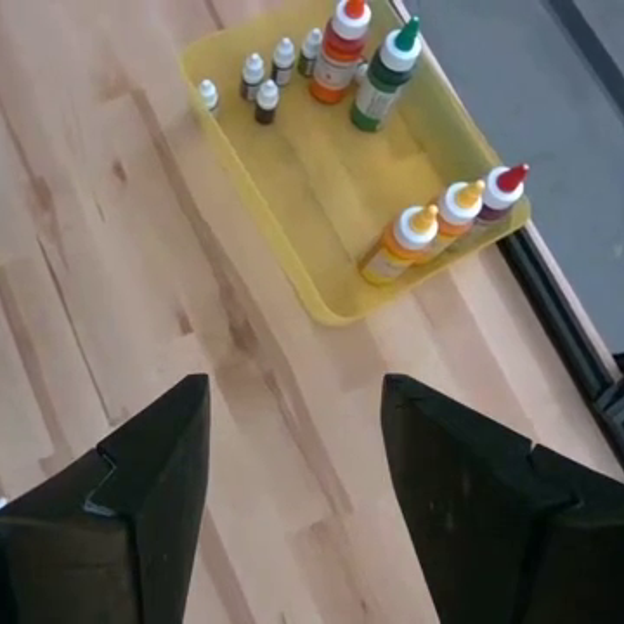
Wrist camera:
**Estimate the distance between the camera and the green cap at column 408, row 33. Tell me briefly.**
41.3 centimetres or so.

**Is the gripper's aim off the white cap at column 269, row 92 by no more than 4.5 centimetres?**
No

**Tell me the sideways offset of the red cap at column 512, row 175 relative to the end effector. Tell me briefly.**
About 17.1 centimetres right.

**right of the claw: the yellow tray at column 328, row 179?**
Yes

